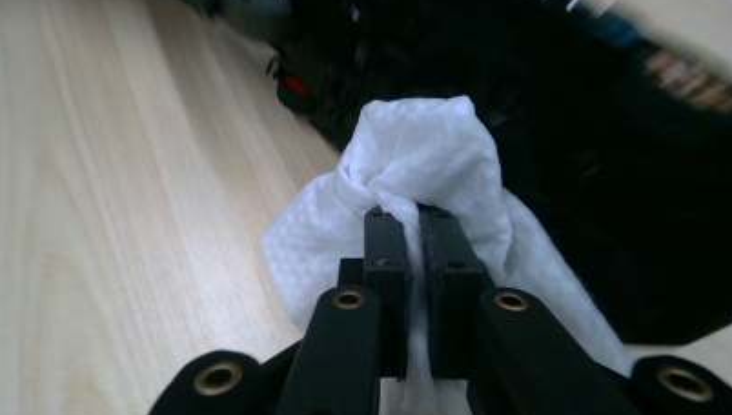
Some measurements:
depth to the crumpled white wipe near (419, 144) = 9 cm
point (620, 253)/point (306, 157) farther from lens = Point (306, 157)
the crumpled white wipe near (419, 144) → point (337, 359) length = 5 cm
